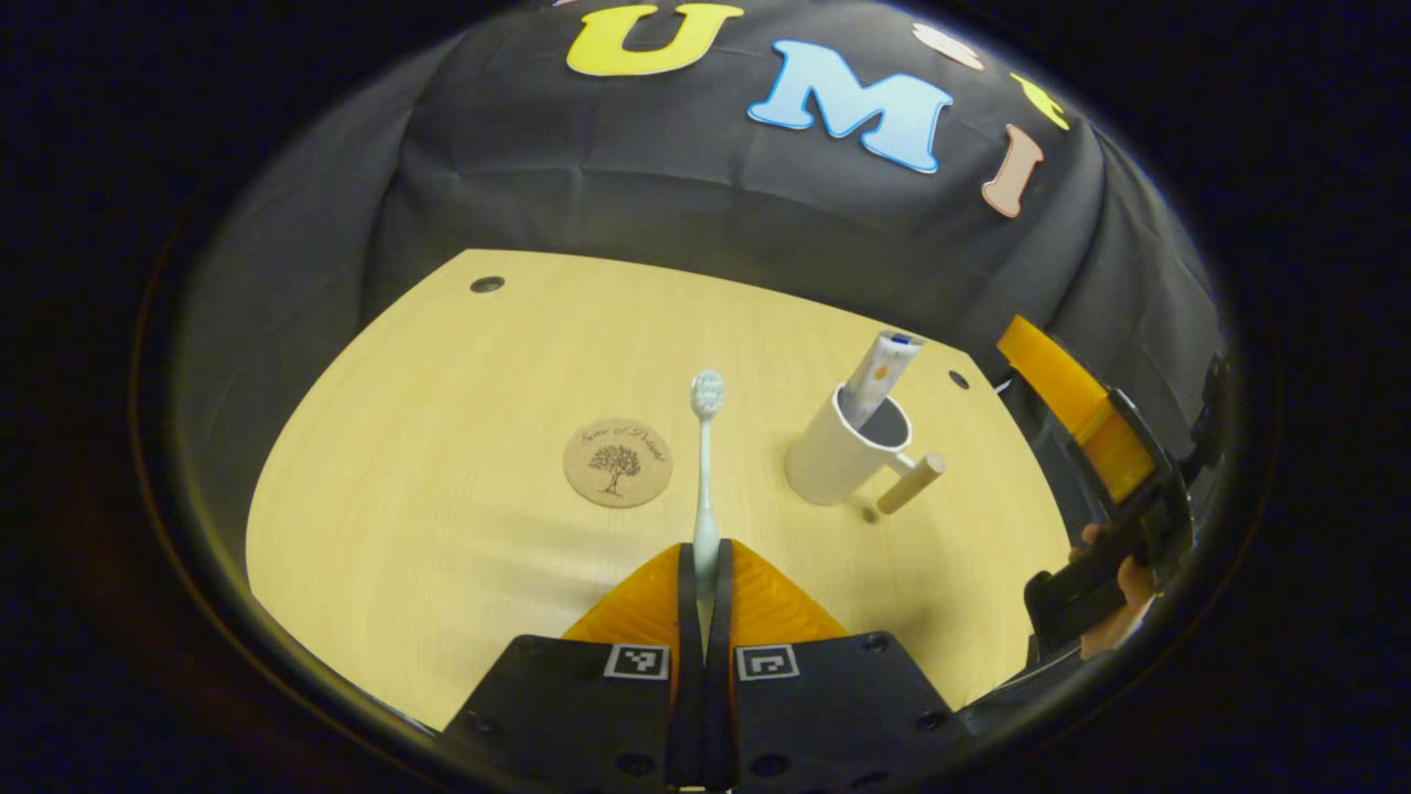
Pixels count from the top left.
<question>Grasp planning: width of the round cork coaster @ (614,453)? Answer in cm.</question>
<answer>~10.7cm</answer>
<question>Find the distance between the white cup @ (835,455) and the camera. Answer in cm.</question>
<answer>~29.8cm</answer>
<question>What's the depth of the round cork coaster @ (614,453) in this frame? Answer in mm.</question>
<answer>~337mm</answer>
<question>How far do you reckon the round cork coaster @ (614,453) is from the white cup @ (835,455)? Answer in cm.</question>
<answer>~21.0cm</answer>
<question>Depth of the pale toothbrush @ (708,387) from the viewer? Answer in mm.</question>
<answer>~151mm</answer>
